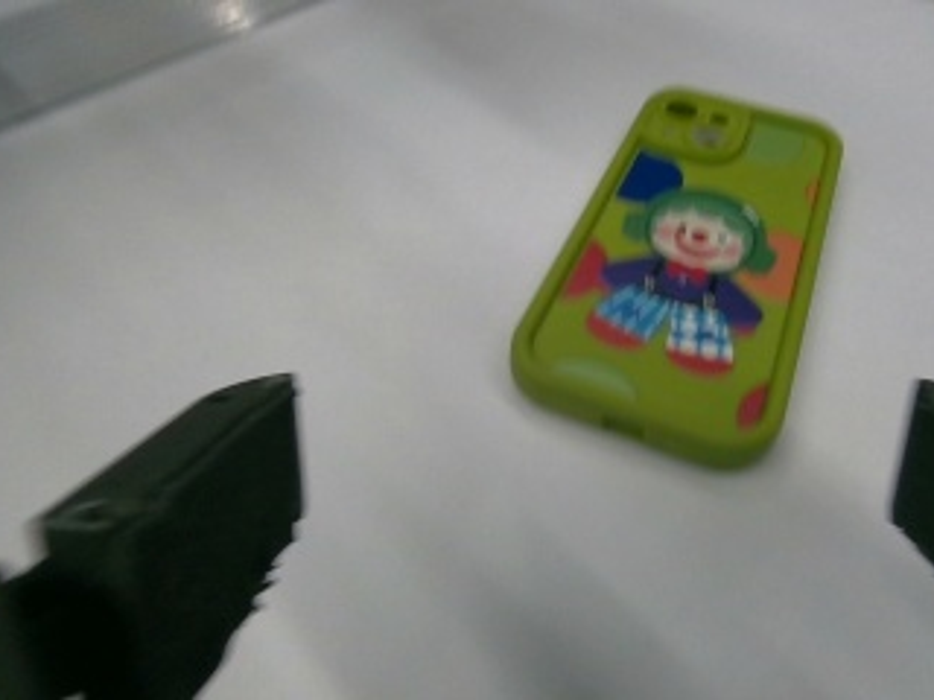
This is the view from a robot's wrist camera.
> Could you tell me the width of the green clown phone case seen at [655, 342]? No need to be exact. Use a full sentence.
The green clown phone case seen at [655, 342] has a width of 7 centimetres.
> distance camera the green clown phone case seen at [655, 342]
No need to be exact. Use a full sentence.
The green clown phone case seen at [655, 342] appears at a camera distance of 18 centimetres.
